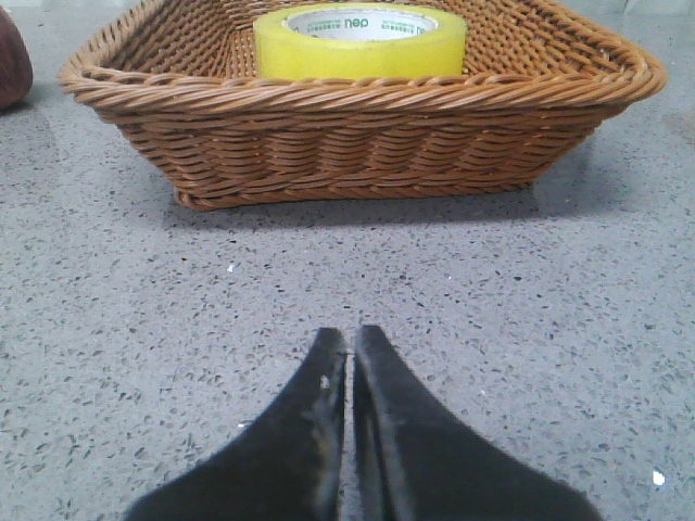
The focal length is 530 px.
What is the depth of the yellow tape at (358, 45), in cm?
26.1
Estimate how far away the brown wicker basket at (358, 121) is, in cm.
19.7
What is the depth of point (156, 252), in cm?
22.3
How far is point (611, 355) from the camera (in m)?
0.179
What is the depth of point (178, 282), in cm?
20.8
